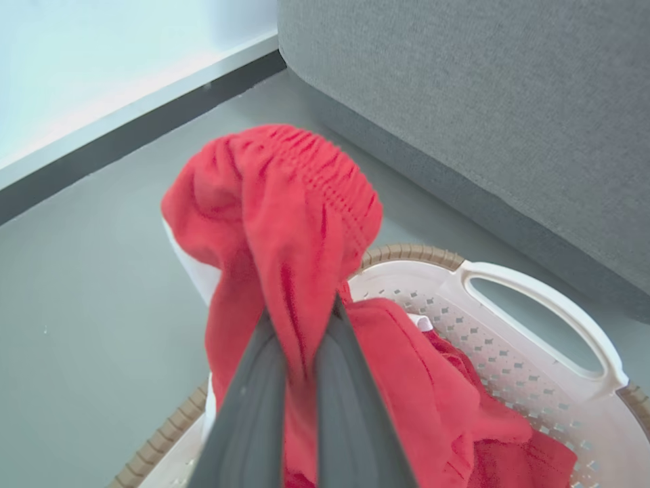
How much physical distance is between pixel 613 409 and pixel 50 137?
1.879 feet

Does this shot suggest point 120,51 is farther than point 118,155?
No

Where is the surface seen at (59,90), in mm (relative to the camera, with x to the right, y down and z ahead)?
(-296, -173, 343)

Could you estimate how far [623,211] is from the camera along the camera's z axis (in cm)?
26.4

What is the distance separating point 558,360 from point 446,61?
9.69 inches

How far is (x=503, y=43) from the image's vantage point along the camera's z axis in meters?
0.255

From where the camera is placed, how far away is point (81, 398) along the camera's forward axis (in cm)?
28.2

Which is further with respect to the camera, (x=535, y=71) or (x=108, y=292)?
(x=108, y=292)

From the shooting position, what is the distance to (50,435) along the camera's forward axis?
261 mm

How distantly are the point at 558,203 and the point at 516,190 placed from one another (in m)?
0.035

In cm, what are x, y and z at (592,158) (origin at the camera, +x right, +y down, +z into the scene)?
(20.3, -6.5, 25.8)

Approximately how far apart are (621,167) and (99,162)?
1.805 ft

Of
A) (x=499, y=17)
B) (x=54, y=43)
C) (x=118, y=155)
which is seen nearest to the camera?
(x=499, y=17)

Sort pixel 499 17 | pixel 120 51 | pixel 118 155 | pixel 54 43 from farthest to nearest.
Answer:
1. pixel 118 155
2. pixel 120 51
3. pixel 54 43
4. pixel 499 17

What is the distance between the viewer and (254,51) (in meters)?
0.504

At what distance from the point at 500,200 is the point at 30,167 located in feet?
1.687

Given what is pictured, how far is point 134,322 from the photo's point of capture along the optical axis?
0.328 meters

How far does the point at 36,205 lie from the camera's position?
38.4 cm

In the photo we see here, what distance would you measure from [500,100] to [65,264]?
0.466 meters

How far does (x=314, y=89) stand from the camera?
39.5 centimetres

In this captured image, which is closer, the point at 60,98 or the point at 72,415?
the point at 72,415

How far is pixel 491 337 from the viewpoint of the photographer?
10.07 inches

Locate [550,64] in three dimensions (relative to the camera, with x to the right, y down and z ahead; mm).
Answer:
(161, -129, 244)
